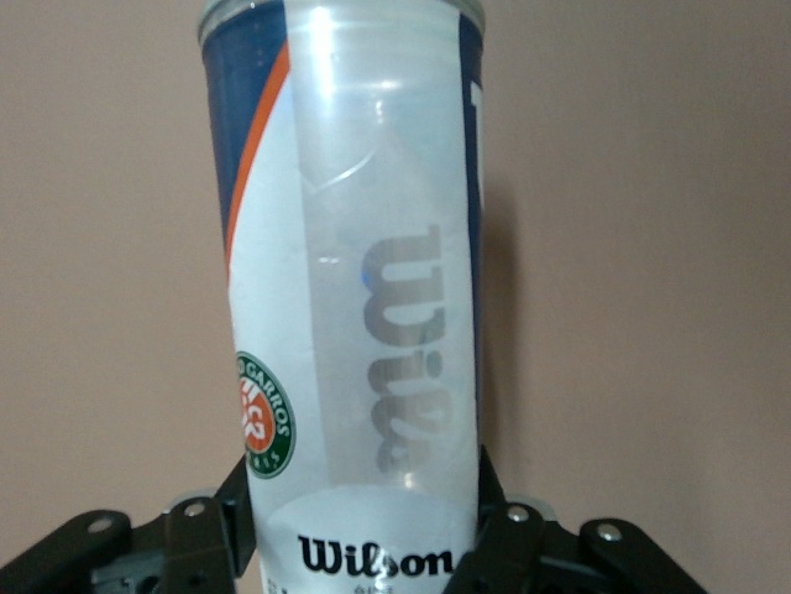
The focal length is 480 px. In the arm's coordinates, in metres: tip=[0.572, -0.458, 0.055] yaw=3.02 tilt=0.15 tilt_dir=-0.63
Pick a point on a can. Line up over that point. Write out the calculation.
Can: at (344, 102)
Going straight down, the gripper lands at: (369, 483)
Gap right in the picture ≈ 0.009 m, ignoring height (the point only appears left of the landing spot because of the viewpoint)
Gap up in the picture ≈ 0.106 m
Picture right, in the arm's axes = (cos(yaw), sin(yaw)) = (cos(3.02), sin(3.02)) = (-0.993, 0.121)
Picture up, in the arm's axes = (-sin(yaw), cos(yaw)) = (-0.121, -0.993)
Move = gap right × picture right + gap up × picture up = 0.009 × (-0.993, 0.121) + 0.106 × (-0.121, -0.993) = (-0.022, -0.104) m
Target = tip + move = (0.572, -0.458) + (-0.022, -0.104) = (0.550, -0.562) m
Distance to move = √((-0.022)² + (-0.104)²) = 0.106 m
Lined up before moving (within 0.02 m)? 0.106 ≥ 0.02, so no
